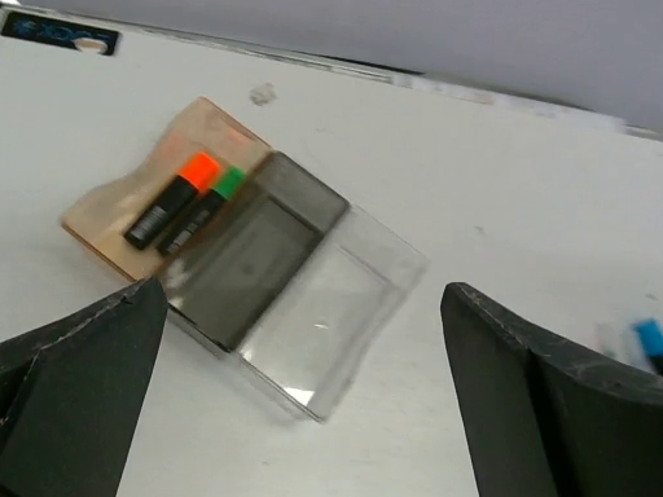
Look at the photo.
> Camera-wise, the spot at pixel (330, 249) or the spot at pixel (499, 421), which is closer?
the spot at pixel (499, 421)
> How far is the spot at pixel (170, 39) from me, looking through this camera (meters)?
approximately 0.525 m
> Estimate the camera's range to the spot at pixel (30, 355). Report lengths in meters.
approximately 0.088 m
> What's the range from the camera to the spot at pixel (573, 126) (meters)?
approximately 0.625 m
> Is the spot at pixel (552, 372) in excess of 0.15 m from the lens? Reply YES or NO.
NO
